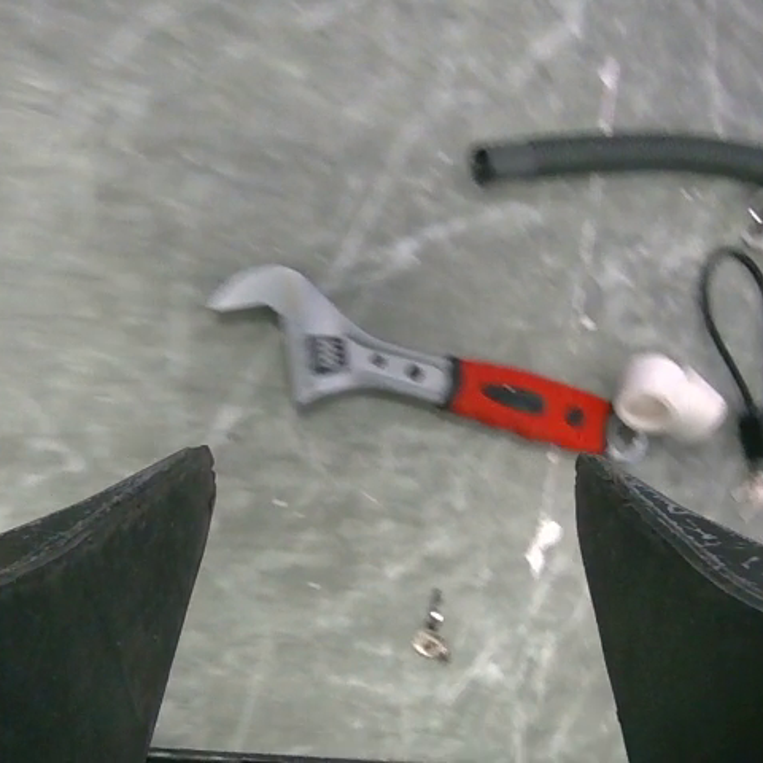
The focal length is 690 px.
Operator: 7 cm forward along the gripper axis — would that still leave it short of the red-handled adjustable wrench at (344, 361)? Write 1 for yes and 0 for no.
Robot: 1
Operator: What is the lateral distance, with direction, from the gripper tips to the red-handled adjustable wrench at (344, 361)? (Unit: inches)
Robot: left: 1.3
